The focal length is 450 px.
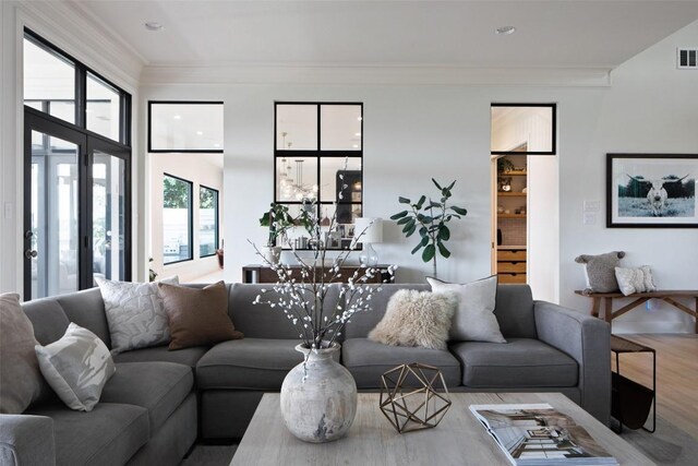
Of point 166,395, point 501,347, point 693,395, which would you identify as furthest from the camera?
point 693,395

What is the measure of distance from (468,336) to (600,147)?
372 cm

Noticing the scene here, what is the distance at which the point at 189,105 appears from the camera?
5395 mm

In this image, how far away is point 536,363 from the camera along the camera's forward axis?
8.41 feet

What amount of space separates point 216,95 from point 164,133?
31.2 inches

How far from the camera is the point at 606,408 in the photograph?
2523mm

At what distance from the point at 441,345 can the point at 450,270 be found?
2.71m

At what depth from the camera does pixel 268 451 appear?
4.90 ft

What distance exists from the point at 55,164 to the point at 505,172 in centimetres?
623

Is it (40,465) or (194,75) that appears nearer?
(40,465)

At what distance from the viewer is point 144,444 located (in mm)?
1880

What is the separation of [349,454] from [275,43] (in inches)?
161

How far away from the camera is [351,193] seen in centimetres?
543

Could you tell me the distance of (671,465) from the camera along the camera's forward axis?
7.45 ft

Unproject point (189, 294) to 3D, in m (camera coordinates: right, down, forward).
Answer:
(-1.01, 0.38, 2.86)

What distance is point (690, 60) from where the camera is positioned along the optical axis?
18.0 ft

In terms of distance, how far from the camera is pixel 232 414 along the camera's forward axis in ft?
8.09

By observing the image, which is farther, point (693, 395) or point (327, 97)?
point (327, 97)

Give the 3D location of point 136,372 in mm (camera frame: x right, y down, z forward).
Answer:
(-1015, 668, 2170)

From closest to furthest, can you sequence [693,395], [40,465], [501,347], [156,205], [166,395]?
[40,465]
[166,395]
[501,347]
[693,395]
[156,205]

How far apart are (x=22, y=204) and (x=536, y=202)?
5.54m

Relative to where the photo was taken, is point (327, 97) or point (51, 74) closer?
point (51, 74)

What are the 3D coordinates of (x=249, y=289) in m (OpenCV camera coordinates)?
(-0.70, 0.40, 3.19)
